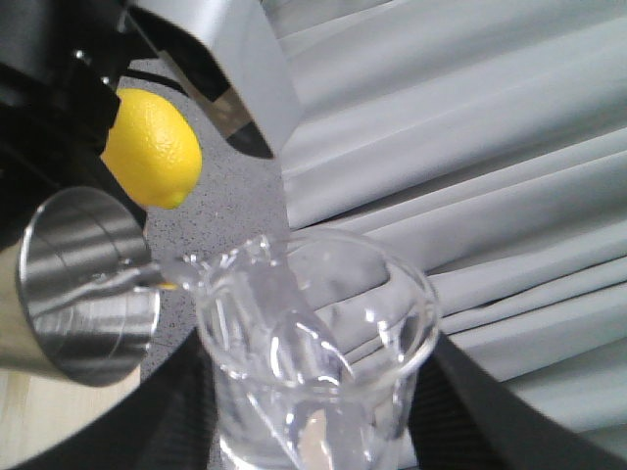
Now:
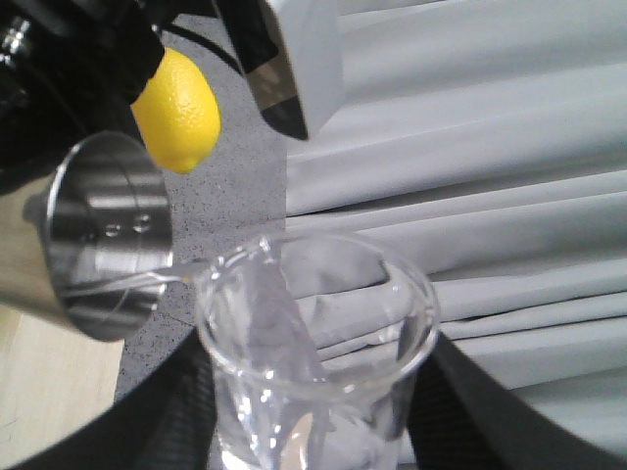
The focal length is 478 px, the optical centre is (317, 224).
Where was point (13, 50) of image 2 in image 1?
moved
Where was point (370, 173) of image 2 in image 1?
[367, 175]
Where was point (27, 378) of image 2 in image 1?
[46, 432]
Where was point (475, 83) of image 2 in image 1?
[457, 68]
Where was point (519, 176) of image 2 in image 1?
[515, 153]
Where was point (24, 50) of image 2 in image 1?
moved
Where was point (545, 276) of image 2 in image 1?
[556, 249]
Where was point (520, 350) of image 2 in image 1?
[542, 327]
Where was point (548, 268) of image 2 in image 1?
[558, 241]
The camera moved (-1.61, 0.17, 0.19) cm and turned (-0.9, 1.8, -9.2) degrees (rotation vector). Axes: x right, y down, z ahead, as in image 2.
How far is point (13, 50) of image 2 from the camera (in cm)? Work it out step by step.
Same point in image 1: it moved, so can't triangulate
Depth by eye ≈ 11.5 cm
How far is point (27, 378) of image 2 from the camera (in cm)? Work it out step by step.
Same point in image 1: (46, 432)
Lens distortion: small
With the camera's turn undone = (46, 432) rotated by (0.9, -1.8, 9.2) degrees = (-2, 379)
Shift in x = -2 − 27 = -29 px
Pixels from centre = -2 − 317 = -319 px
Depth = (focal length × move right − pixels from centre × move ahead) ÷ shift = (478 × (-1.61) − (-319) × 0.19) ÷ (-29) = (-769.58 − (-60.61)) ÷ (-29) = -708.97 ÷ (-29) = 24.4 cm
